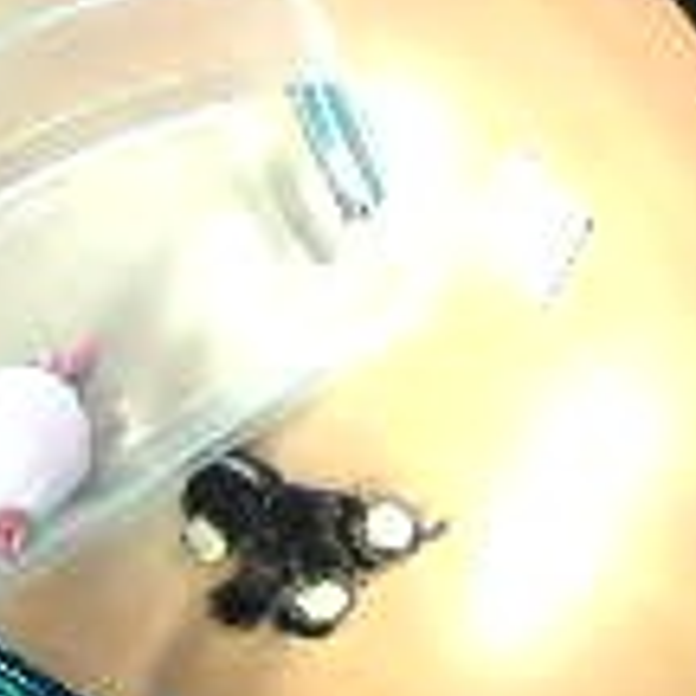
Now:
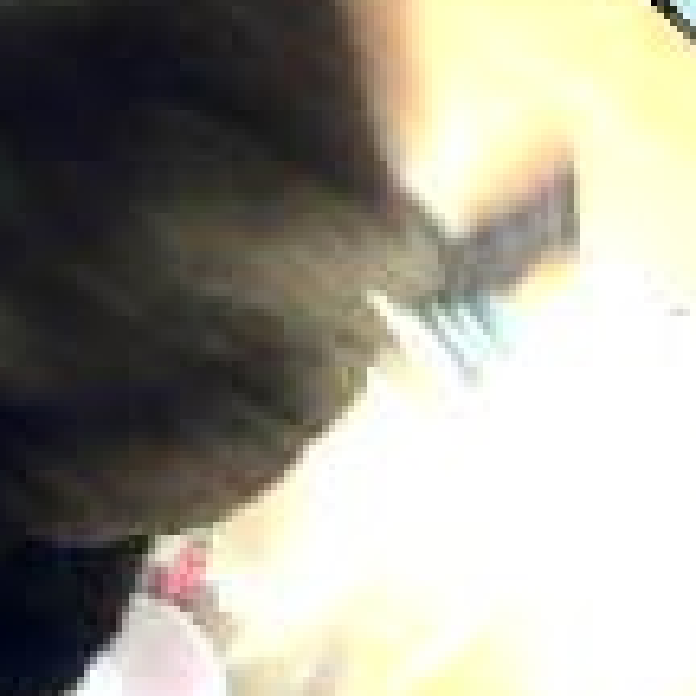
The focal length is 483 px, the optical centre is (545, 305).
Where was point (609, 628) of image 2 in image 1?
[471, 505]
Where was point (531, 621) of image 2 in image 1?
[394, 480]
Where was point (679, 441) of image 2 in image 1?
[571, 345]
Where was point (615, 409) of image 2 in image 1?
[509, 300]
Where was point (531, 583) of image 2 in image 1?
[399, 443]
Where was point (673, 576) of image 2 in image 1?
[545, 471]
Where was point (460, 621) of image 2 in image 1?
[281, 404]
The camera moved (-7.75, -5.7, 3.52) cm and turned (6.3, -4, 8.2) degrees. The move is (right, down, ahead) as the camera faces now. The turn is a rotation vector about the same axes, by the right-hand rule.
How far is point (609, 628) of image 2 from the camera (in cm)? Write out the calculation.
Match in image 1: (471, 505)
Lens distortion: too large to triangulate
Depth by eye ≈ 44.4 cm
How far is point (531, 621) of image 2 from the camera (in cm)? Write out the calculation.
Match in image 1: (394, 480)
Lens distortion: too large to triangulate
Depth by eye ≈ 40.6 cm
